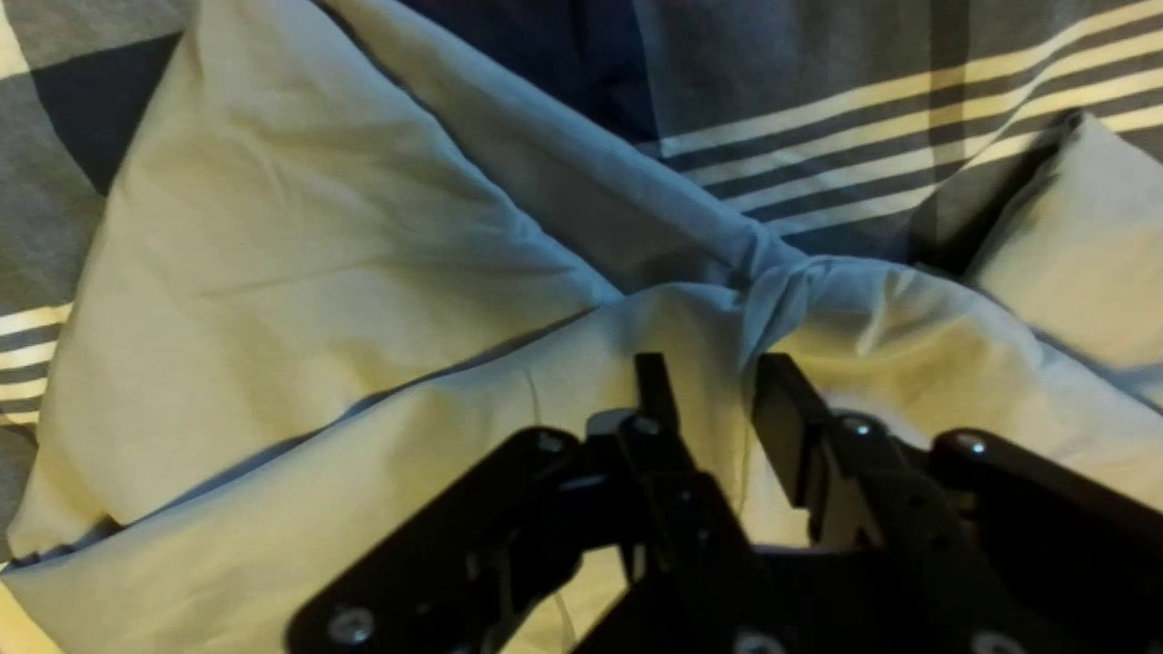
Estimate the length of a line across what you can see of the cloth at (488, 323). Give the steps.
True size ~ 26.5 cm
Endpoints: (67, 327), (1015, 318)
Size in pixels = sqrt((1015 - 67)**2 + (327 - 318)**2) = 948 px
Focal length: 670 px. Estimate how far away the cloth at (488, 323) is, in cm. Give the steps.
Depth = focal length * true size / size in pixels = 670 * 26.5 / 948 = 18.7 cm
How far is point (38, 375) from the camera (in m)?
0.208
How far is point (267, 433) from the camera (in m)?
0.210
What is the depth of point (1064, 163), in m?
0.192
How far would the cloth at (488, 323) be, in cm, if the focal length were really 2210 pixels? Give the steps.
Depth = focal length * true size / size in pixels = 2210 * 26.5 / 948 = 61.8 cm
